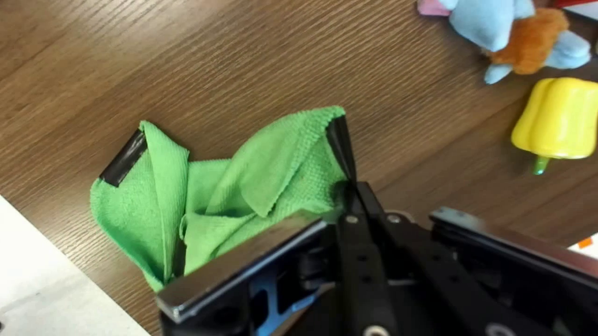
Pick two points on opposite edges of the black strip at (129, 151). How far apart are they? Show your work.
Real size ≈ 4.8 cm
Edge pixels: (107, 182), (143, 134)
Size in the image = √((143 - 107)² + (182 - 134)²) = 60 px
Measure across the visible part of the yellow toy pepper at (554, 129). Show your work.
Real size ≈ 5.6 cm
Edge pixels: (554, 78), (554, 157)
Size in the image = 157 - 78 = 79 px
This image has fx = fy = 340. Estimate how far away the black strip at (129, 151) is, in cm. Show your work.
Distance from the camera = focal length × real size / size in the image = 340 × 4.8 / 60 = 27.2 cm
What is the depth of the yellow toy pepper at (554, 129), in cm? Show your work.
Distance from the camera = focal length × real size / size in the image = 340 × 5.6 / 79 = 24.1 cm
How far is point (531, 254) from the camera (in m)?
0.103
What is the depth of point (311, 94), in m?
0.257
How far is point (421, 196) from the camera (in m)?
0.293
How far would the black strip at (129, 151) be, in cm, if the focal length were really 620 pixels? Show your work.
Distance from the camera = focal length × real size / size in the image = 620 × 4.8 / 60 = 49.6 cm
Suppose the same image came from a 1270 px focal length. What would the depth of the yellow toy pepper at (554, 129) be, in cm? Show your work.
Distance from the camera = focal length × real size / size in the image = 1270 × 5.6 / 79 = 90.0 cm
